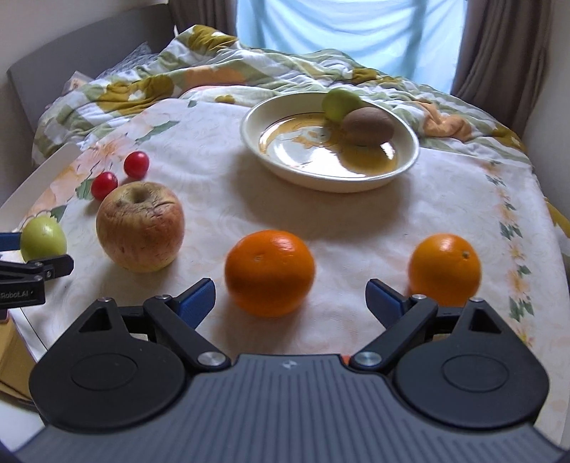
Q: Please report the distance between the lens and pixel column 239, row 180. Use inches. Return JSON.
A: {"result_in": 10.0}
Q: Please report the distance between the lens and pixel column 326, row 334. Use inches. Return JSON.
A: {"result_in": 6.2}
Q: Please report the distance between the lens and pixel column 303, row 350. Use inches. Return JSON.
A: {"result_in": 5.9}
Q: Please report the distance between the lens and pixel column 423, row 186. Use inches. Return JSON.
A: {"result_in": 10.1}
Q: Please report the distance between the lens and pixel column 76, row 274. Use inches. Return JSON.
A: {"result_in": 6.9}
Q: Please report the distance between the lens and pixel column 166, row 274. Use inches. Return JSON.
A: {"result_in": 7.3}
